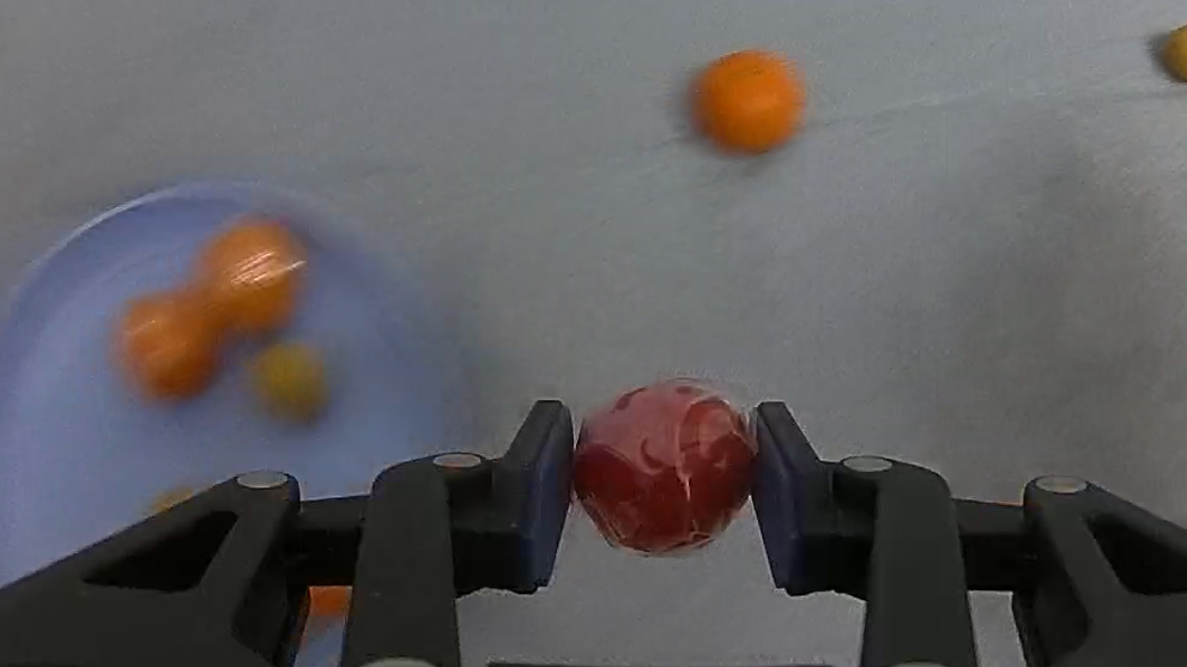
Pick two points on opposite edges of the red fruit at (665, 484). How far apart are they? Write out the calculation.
True span ≈ 2.7 cm
Edges: (665, 381), (665, 553)
Apparent span = 553 - 381 = 172 px
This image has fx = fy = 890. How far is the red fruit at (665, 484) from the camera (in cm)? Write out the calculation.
Depth = focal length * true span / apparent span = 890 * 2.7 / 172 = 14.0 cm
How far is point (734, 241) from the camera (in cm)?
31.6
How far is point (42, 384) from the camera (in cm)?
26.9
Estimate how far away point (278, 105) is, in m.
0.33
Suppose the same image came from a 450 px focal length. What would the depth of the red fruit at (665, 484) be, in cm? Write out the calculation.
Depth = focal length * true span / apparent span = 450 * 2.7 / 172 = 7.1 cm
